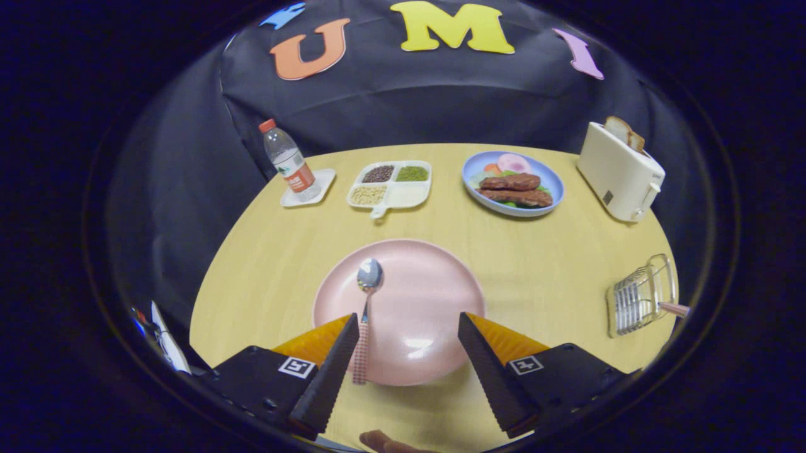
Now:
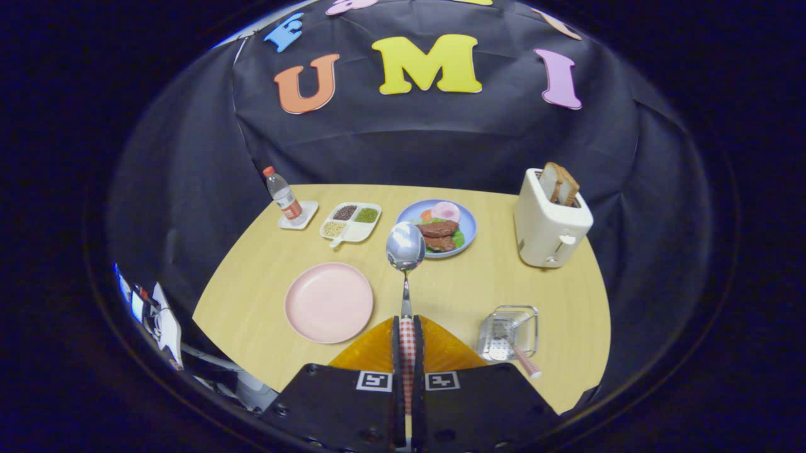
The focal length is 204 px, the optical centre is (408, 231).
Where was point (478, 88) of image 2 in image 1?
[511, 50]
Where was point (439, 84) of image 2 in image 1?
[470, 43]
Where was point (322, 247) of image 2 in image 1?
[355, 222]
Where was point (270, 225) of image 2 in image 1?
[270, 206]
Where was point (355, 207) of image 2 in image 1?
[391, 167]
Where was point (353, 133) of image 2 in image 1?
[371, 90]
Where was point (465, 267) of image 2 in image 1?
[564, 227]
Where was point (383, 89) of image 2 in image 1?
[405, 46]
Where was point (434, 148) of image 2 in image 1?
[470, 105]
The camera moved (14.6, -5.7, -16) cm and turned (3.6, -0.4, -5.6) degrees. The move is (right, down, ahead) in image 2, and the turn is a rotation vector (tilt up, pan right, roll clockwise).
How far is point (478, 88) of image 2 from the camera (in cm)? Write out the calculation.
Same point in image 1: (511, 50)
Lens distortion: too large to triangulate
Estimated depth ≈ 46.7 cm
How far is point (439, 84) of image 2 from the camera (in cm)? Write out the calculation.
Same point in image 1: (470, 43)
Lens distortion: too large to triangulate
Estimated depth ≈ 49.1 cm
